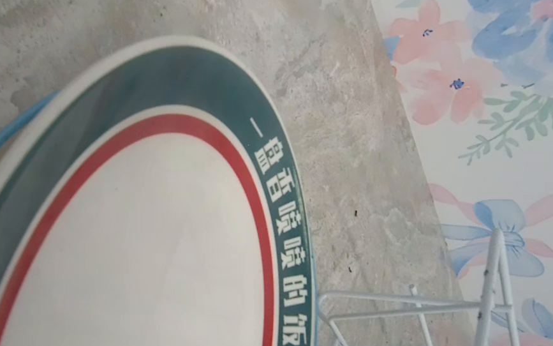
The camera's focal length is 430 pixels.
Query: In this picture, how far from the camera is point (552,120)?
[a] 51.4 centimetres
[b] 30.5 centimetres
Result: [a]
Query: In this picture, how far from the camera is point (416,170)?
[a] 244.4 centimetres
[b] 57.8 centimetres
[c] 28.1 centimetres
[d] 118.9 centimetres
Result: [b]
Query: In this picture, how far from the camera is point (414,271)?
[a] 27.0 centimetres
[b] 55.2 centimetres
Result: [b]
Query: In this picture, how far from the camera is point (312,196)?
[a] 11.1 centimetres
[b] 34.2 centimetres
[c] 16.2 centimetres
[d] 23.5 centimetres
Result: [b]
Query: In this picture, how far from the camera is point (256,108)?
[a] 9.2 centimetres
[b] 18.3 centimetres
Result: [b]
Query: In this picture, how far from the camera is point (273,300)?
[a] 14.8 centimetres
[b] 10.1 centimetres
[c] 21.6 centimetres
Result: [c]
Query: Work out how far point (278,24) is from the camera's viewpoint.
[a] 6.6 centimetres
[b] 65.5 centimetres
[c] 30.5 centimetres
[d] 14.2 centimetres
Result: [c]
